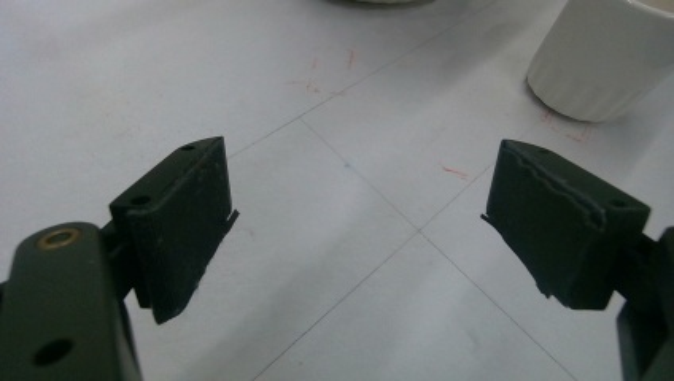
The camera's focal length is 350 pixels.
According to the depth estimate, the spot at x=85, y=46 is 21.7 cm from the camera.
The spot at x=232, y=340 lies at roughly 13.5 cm from the camera.
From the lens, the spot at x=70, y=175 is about 16.8 cm away.
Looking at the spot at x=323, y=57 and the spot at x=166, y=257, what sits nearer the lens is the spot at x=166, y=257.
